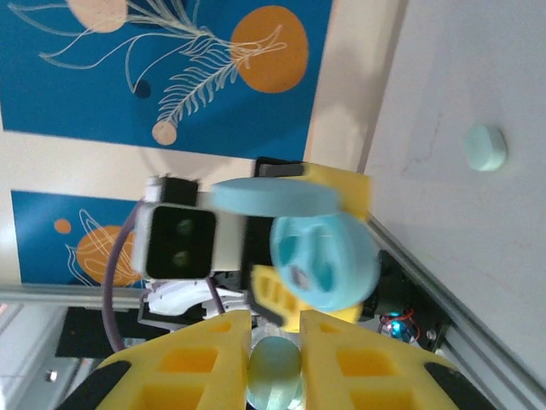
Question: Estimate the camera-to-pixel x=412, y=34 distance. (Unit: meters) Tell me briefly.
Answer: Pixel x=412, y=34 lies at roughly 0.603 meters from the camera.

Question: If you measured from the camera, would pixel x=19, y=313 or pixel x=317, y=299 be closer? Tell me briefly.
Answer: Between pixel x=317, y=299 and pixel x=19, y=313, the nearer to the camera turns out to be pixel x=317, y=299.

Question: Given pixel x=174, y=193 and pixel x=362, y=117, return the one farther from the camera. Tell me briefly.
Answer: In this photo, of pixel x=174, y=193 and pixel x=362, y=117, the more distant one is pixel x=362, y=117.

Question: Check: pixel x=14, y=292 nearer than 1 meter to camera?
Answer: Yes

